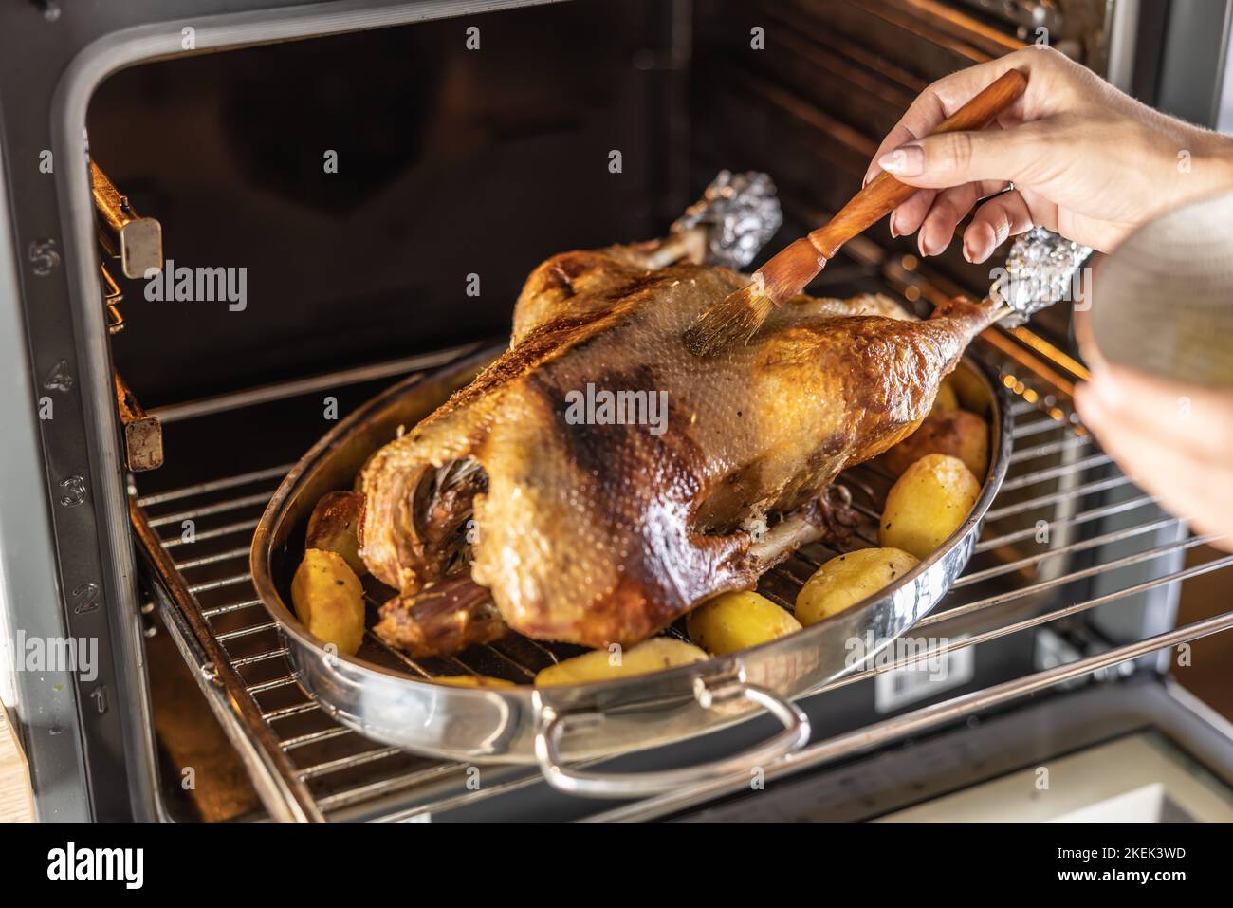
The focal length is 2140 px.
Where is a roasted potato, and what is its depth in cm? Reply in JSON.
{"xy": [623, 662], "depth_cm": 105.2}
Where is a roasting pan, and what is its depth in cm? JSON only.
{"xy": [596, 703], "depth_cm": 100.9}
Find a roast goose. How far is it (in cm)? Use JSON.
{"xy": [637, 451], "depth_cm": 106.3}
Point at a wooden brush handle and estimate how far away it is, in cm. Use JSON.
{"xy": [898, 190], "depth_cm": 114.4}
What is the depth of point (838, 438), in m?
1.128
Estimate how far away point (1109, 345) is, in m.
0.955
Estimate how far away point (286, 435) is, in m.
1.435
